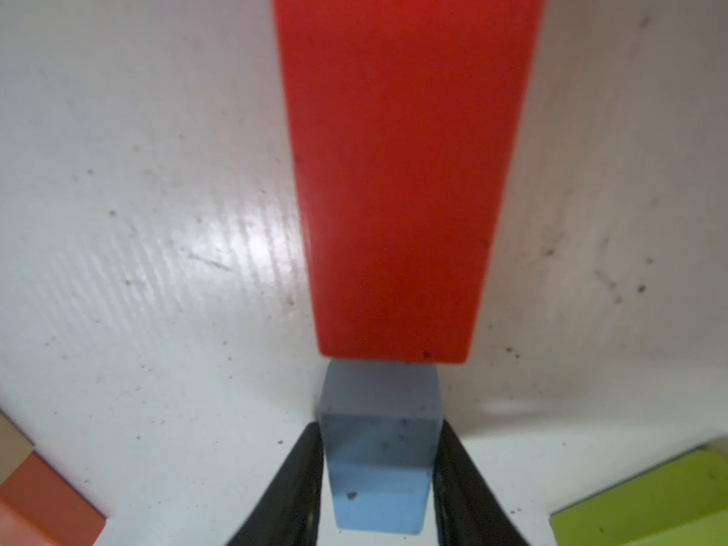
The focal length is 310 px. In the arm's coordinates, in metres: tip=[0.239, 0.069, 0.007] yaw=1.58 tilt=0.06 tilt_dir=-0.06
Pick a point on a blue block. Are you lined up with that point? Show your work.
Blue block: pixel (381, 414)
Going straight down, the gripper lands at: (376, 442)
Gap right in the picture ≈ 0.001 m
Gap up in the picture ≈ 0.025 m
Picture right, in the arm's axes = (cos(yaw), sin(yaw)) = (cos(1.58), sin(1.58)) = (-0.009, 1.000)
Picture up, in the arm's axes = (-sin(yaw), cos(yaw)) = (-1.000, -0.009)
Move = gap right * picture right + gap up * picture up = 0.001 * (-0.009, 1.000) + 0.025 * (-1.000, -0.009) = (-0.025, 0.001) m
Target = tip + move = (0.239, 0.069) + (-0.025, 0.001) = (0.214, 0.070) m
Distance to move = sqrt((-0.025)^2 + 0.001^2) = 0.025 m
Lined up (within 0.02 m)? 0.025 >= 0.02, so no
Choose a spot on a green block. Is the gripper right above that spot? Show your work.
Green block: pixel (700, 501)
Going straight down, the gripper lands at: (376, 442)
Gap right in the picture ≈ 0.094 m
Gap up in the picture ≈ -0.008 m
Picture right, in the arm's axes = (cos(yaw), sin(yaw)) = (cos(1.58), sin(1.58)) = (-0.009, 1.000)
Picture up, in the arm's axes = (-sin(yaw), cos(yaw)) = (-1.000, -0.009)
Move = gap right * picture right + gap up * picture up = 0.094 * (-0.009, 1.000) + (-0.008) * (-1.000, -0.009) = (0.007, 0.094) m
Target = tip + move = (0.239, 0.069) + (0.007, 0.094) = (0.246, 0.163) m
Distance to move = sqrt(0.007^2 + 0.094^2) = 0.094 m
Lined up (within 0.02 m)? 0.094 >= 0.02, so no
